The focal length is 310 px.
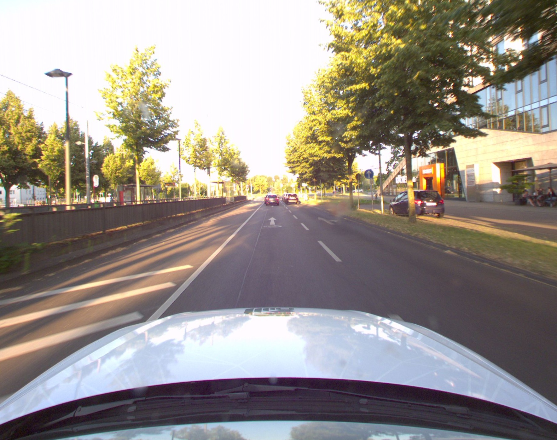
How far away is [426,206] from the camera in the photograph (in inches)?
661

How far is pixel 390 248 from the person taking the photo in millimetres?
8634

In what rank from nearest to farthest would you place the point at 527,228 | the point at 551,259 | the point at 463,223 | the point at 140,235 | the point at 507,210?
the point at 551,259 → the point at 140,235 → the point at 527,228 → the point at 463,223 → the point at 507,210

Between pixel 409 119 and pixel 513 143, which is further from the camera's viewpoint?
pixel 513 143

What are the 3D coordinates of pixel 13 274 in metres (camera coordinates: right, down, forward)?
(-4.92, 0.99, 5.55)

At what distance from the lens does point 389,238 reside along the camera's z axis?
34.9 ft

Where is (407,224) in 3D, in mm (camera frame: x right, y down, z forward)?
(5328, 125, 13064)

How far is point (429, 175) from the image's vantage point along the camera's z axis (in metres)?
36.6

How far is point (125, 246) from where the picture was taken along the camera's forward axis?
9275mm

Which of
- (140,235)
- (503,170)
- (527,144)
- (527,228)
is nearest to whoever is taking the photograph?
(140,235)

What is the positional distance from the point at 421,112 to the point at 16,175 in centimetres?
4085

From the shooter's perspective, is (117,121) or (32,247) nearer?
(32,247)

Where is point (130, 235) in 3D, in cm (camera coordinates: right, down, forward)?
(-533, 52, 1079)

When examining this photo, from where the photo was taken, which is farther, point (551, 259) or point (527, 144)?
point (527, 144)

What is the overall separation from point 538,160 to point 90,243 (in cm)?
2787

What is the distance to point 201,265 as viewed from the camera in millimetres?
6743

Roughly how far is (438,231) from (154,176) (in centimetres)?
3861

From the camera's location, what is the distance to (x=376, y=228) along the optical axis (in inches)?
531

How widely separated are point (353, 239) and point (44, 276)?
822 cm

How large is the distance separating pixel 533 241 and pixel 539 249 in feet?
5.53

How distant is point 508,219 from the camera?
49.8 feet

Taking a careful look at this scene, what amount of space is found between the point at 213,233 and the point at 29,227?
20.6 ft

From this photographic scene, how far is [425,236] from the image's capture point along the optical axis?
972 cm
